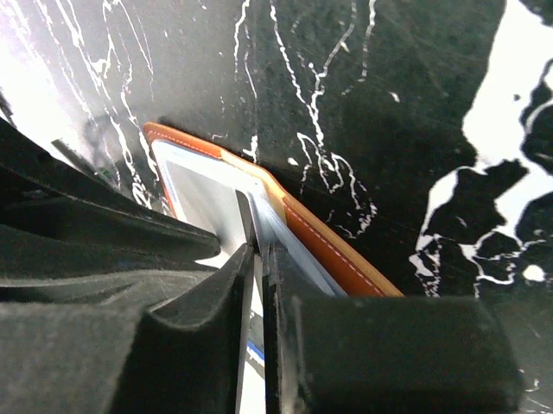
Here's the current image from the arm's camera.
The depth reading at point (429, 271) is 0.10m.
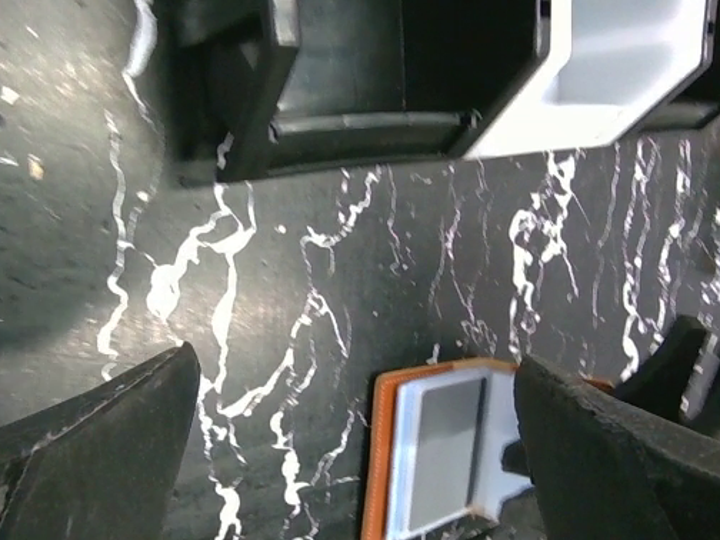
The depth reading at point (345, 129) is 0.21m.
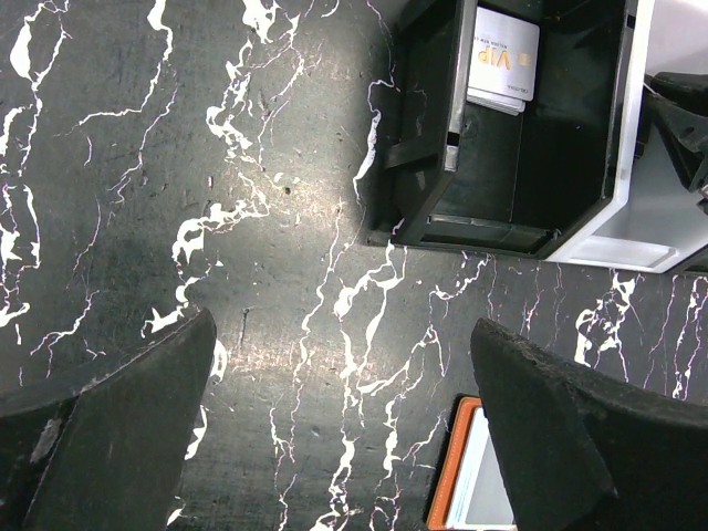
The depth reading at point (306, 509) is 0.30m.
